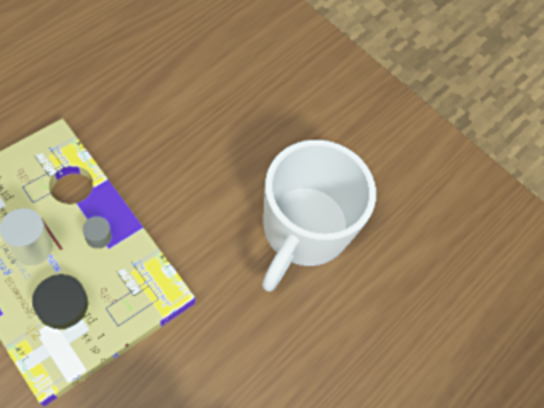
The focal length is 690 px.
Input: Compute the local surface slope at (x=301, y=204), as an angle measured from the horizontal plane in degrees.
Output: 0°
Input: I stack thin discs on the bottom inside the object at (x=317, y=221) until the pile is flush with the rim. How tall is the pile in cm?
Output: 6.8 cm
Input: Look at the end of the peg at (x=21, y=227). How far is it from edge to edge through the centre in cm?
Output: 3.1 cm
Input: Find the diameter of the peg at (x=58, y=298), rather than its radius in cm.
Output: 4.0 cm
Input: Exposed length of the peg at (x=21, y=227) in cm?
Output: 4.2 cm
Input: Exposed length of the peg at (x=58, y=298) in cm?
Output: 1.6 cm
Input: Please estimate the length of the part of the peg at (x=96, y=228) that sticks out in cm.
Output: 1.7 cm
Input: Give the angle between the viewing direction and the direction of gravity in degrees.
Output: 26°
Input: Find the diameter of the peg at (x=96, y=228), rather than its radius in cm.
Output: 2.1 cm
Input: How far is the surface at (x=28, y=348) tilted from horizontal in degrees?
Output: 0°
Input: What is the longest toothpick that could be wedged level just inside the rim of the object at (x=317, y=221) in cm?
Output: 7.8 cm
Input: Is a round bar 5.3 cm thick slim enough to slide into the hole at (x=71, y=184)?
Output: no
